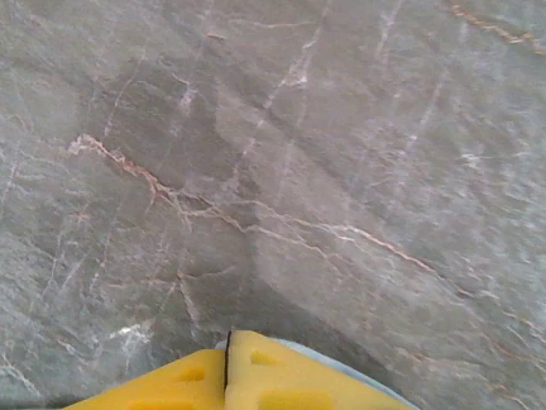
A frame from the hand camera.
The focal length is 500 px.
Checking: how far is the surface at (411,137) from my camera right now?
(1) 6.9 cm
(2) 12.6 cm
2
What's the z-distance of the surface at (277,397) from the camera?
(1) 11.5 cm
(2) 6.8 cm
2
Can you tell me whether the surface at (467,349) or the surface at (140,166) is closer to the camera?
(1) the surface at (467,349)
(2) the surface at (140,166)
2
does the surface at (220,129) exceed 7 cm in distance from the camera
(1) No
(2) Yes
2
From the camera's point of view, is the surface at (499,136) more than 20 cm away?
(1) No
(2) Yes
1
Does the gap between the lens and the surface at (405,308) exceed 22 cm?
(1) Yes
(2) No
2
